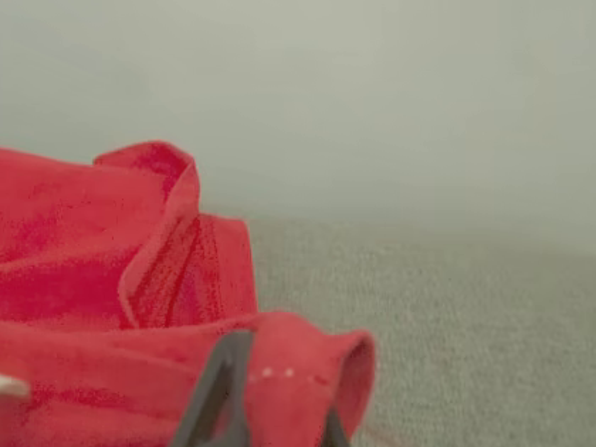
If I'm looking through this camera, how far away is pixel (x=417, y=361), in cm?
22.3
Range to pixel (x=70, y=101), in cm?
39.9
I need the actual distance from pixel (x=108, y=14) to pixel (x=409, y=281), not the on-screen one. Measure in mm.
219
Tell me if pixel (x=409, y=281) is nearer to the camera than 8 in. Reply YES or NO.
NO
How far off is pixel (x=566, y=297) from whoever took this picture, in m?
0.273
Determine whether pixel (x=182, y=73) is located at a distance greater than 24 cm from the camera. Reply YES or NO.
YES
